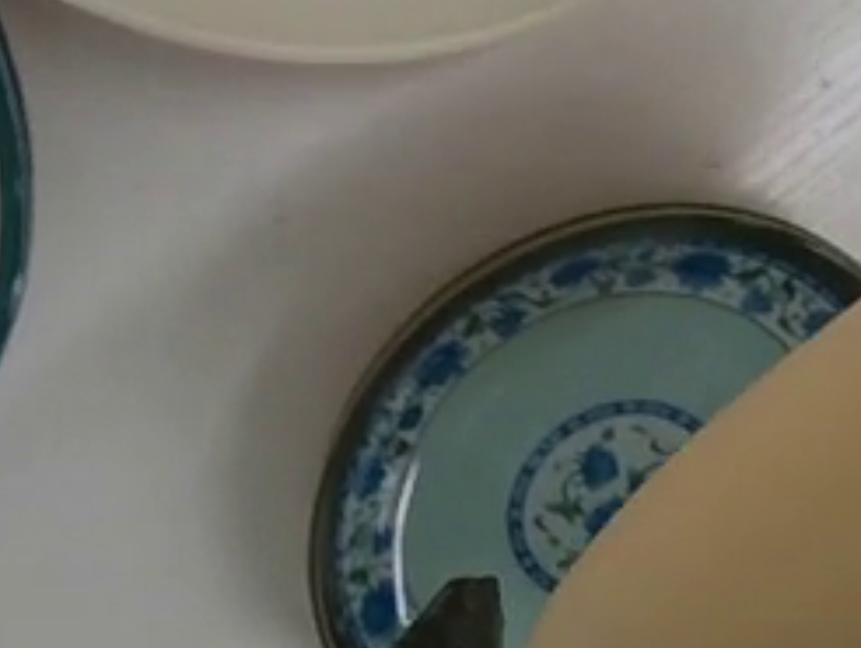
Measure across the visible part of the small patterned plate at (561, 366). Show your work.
Real size ≈ 12.4 cm
Edges: (322, 632), (730, 212)
Size in the image = √((730 - 322)² + (632 - 212)²) = 586 px
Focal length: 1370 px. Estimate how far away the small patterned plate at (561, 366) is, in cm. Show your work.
Depth = focal length · real size / size in the image = 1370 · 12.4 / 586 = 29.0 cm
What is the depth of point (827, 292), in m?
0.301
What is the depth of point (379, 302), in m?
0.290
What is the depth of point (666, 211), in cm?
27.8
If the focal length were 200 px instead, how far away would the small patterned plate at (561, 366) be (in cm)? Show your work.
Depth = focal length · real size / size in the image = 200 · 12.4 / 586 = 4.2 cm
